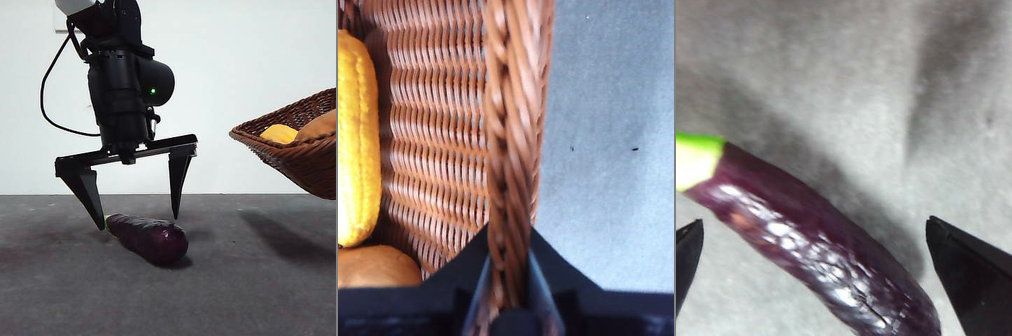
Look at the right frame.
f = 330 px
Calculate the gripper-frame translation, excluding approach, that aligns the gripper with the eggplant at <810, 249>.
0.2 cm left and 0.9 cm down
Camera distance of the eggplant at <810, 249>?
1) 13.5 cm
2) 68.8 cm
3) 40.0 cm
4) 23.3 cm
1) 13.5 cm
